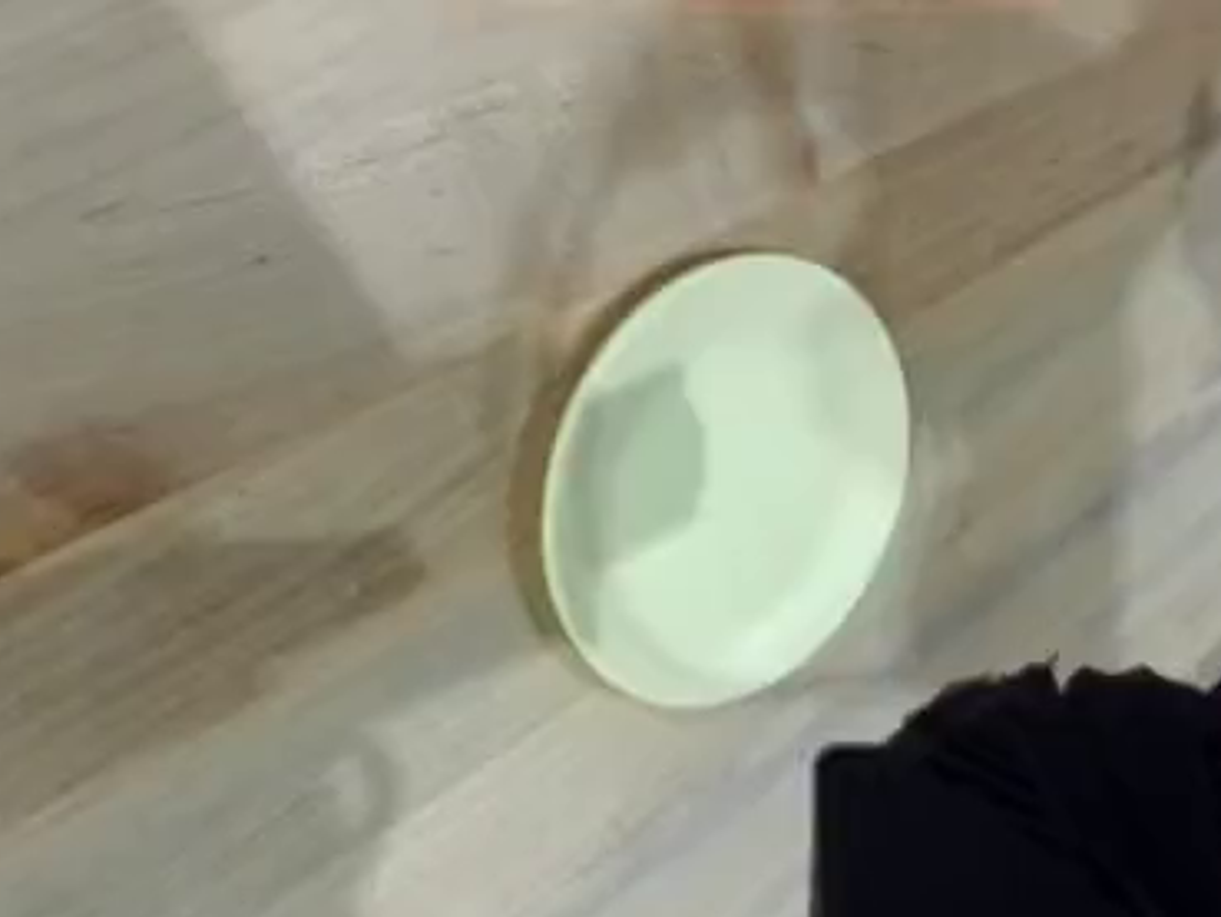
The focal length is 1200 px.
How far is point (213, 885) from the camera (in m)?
0.250
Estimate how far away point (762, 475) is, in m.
0.310
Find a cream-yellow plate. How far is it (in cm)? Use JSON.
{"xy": [723, 481], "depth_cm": 30.1}
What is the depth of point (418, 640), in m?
0.262
